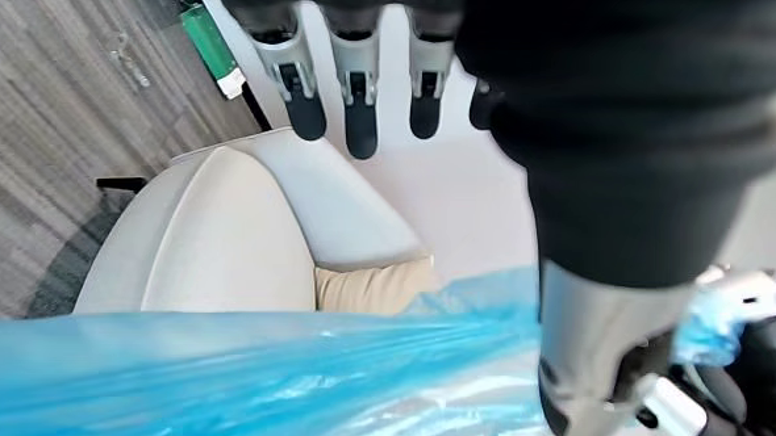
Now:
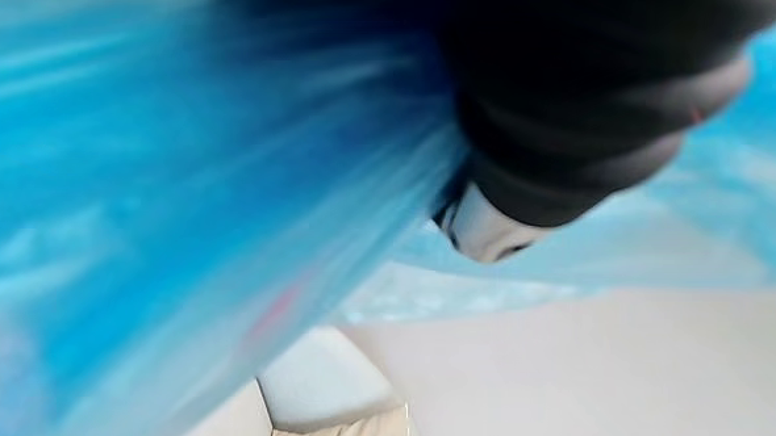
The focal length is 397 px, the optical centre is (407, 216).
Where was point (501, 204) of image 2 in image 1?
moved
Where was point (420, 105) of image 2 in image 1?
moved
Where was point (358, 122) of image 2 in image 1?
moved
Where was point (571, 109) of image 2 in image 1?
on the gripper
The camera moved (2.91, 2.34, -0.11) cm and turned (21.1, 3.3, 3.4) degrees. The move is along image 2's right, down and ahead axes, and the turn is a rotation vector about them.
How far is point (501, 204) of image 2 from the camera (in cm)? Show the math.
In image 1: it moved, so can't triangulate
Estimated depth ~ 7.9 cm
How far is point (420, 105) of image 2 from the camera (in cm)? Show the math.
In image 1: it moved, so can't triangulate
Estimated depth ~ 7.6 cm
